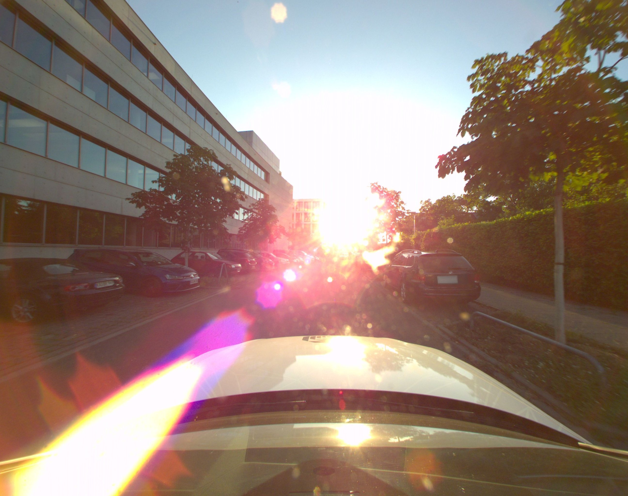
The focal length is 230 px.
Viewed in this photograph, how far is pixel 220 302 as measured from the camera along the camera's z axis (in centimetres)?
705

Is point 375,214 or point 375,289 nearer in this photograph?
point 375,289

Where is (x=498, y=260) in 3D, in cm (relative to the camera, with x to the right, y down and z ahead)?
(678, 52, 886)

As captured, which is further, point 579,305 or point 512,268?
point 512,268

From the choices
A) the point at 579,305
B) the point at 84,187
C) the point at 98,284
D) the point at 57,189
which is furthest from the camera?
the point at 84,187

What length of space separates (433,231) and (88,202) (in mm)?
18350

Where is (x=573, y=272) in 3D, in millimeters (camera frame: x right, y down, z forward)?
(6688, 677, 6152)

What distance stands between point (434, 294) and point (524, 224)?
186 inches

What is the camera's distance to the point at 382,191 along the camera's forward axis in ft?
42.6

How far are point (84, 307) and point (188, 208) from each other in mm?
5542

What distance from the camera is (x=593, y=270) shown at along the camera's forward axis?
5689 millimetres

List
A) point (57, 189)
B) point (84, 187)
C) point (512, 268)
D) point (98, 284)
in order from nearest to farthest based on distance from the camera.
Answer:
point (98, 284) < point (512, 268) < point (57, 189) < point (84, 187)

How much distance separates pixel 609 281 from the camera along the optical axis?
215 inches

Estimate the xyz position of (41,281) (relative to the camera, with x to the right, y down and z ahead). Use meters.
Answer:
(-5.55, 0.68, 4.71)

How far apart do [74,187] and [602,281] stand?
1878 centimetres

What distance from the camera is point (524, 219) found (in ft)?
24.8

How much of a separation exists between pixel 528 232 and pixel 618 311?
9.05ft

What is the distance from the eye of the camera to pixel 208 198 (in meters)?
10.3

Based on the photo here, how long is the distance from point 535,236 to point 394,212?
6012mm

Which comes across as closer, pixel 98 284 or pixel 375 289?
pixel 98 284

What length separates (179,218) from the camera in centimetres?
1034

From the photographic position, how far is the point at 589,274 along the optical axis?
5.84 meters

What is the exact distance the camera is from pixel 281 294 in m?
8.13
